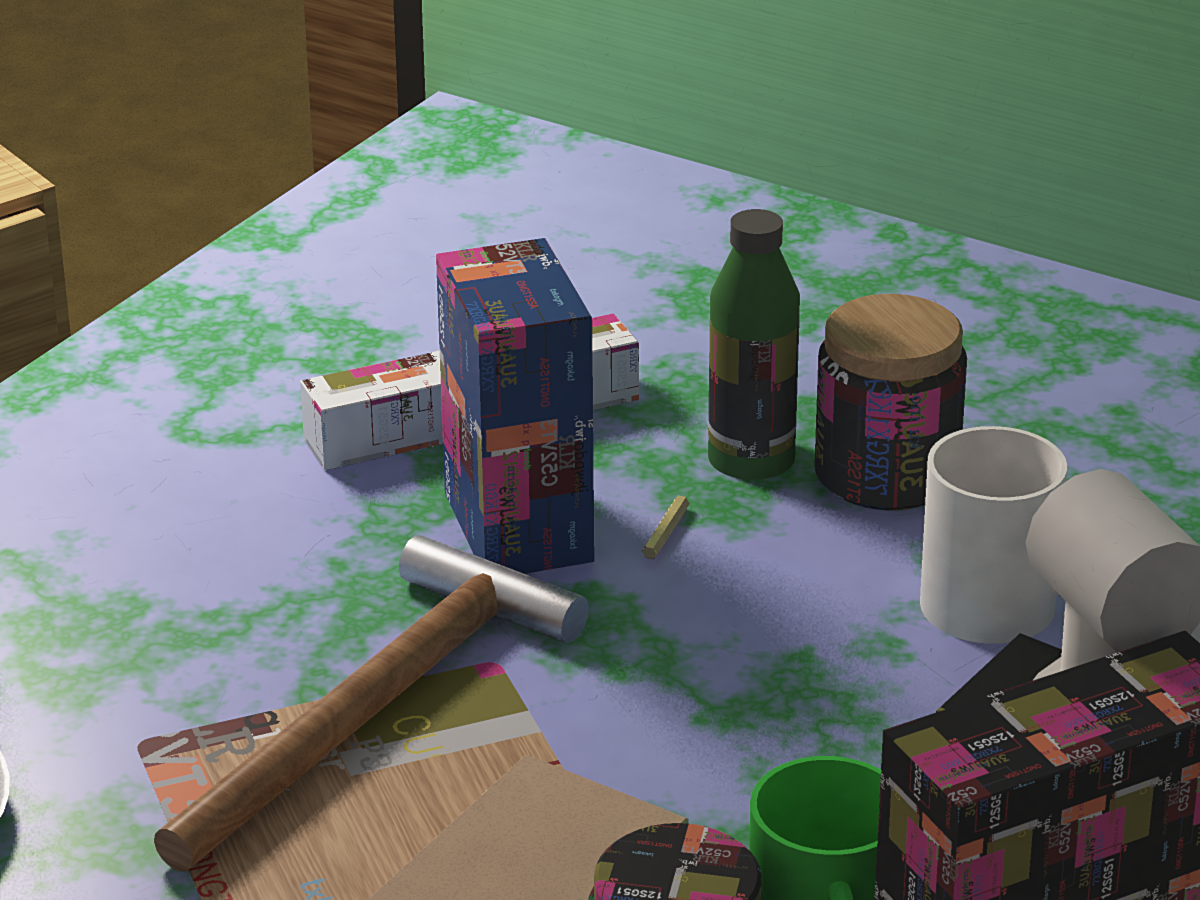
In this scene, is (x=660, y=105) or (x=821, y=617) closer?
(x=821, y=617)

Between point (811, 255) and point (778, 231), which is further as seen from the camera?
point (811, 255)

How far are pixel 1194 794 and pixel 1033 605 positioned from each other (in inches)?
16.41

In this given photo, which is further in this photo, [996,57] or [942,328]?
[996,57]

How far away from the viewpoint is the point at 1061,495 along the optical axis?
1.430 m

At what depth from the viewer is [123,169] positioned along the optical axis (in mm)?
4085

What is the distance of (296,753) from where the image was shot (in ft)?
5.488

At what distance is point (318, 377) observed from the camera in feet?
6.394

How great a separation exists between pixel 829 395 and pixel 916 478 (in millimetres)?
70

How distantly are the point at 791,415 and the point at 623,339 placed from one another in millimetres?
127

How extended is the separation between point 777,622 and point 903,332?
0.190 meters

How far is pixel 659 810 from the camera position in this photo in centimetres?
159.6

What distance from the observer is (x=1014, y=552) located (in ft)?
5.761

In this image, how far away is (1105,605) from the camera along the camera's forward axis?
4.565ft

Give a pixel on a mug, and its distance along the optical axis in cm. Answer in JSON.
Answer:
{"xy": [986, 533], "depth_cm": 175.0}

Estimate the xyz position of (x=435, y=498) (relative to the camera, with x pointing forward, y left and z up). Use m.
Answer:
(1.914, 0.096, -0.028)

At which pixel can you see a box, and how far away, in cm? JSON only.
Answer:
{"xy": [517, 405], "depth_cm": 178.6}

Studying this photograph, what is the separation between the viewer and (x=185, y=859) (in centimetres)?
161.8

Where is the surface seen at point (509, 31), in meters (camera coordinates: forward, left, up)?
(2.311, 0.064, 0.295)
